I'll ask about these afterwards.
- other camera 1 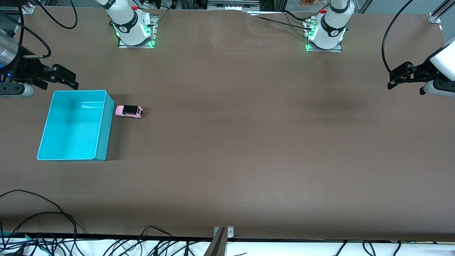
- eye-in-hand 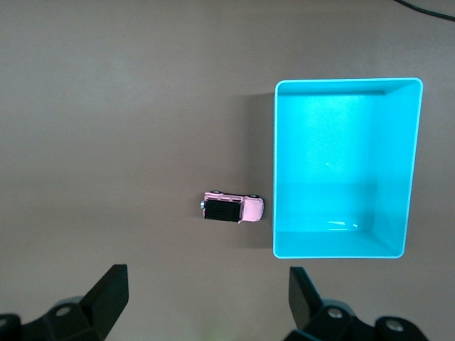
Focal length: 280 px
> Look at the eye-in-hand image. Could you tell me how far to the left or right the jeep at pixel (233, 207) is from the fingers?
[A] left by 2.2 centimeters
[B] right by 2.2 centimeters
B
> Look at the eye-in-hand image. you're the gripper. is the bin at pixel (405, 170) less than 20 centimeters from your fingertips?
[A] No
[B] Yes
A
